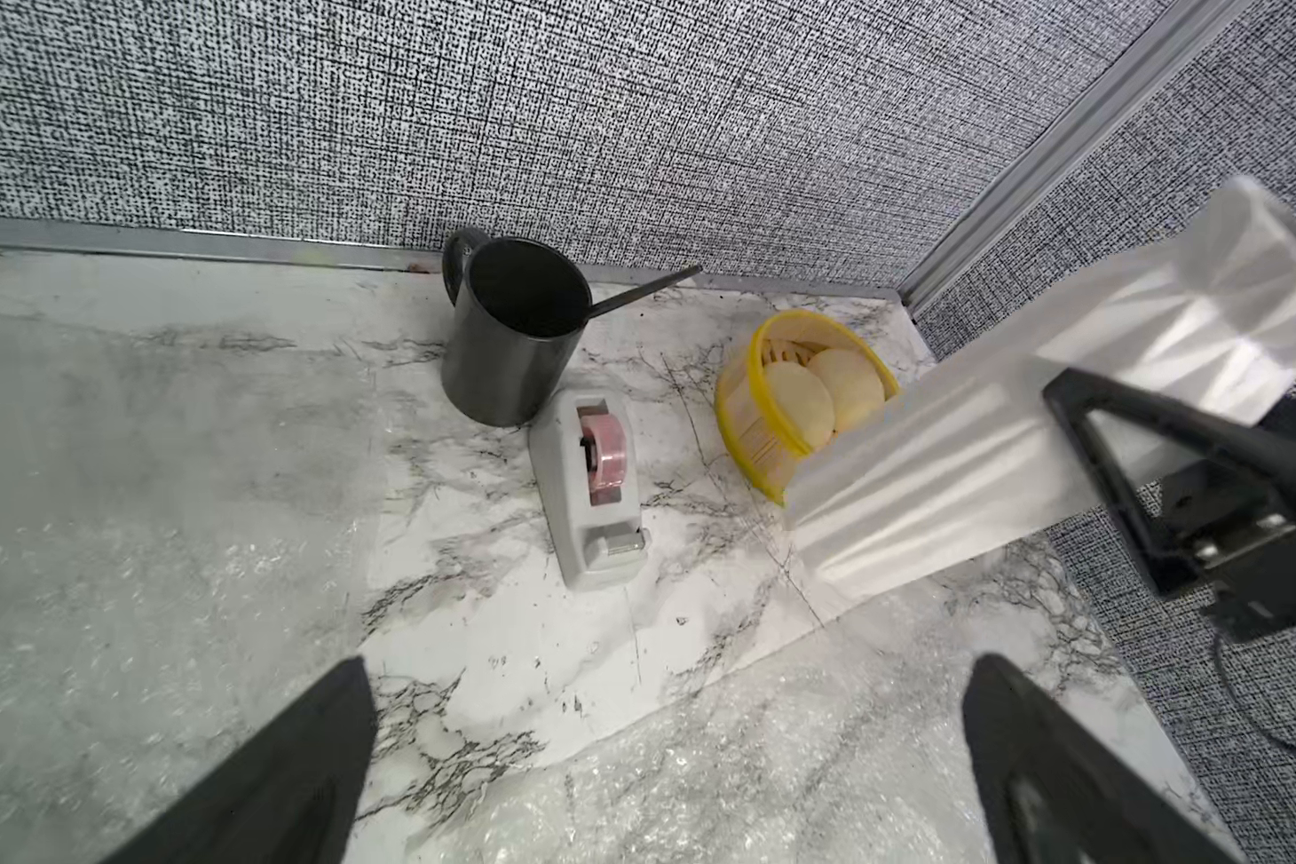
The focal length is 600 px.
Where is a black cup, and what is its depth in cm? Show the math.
Position in the image: (517, 288)
Edges: (515, 425), (518, 238)
Span in the image = √((518 - 515)² + (425 - 238)²) = 187 px
Actual span ≈ 11.6 cm
Distance from the camera = focal length · actual span / span in the image = 600 · 11.6 / 187 = 37.2 cm
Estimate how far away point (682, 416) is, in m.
0.488
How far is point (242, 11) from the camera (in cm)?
34.1
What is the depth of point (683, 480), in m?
0.452
